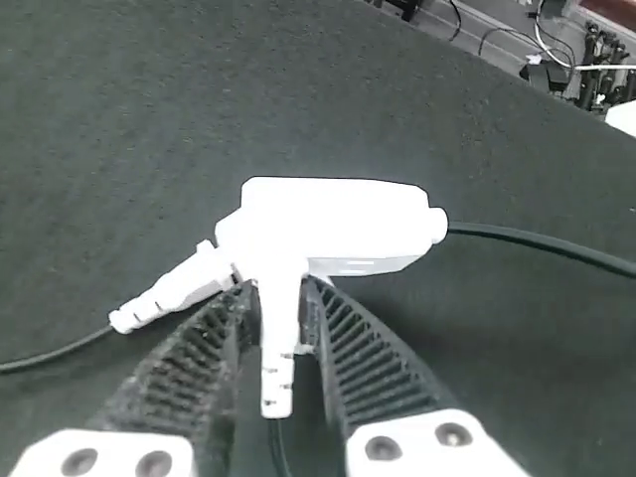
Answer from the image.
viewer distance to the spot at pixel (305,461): 6 inches
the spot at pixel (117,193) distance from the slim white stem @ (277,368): 4 inches
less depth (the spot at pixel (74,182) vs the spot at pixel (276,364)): the spot at pixel (276,364)
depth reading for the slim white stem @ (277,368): 5 inches
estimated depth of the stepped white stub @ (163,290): 5 inches
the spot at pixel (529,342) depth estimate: 7 inches
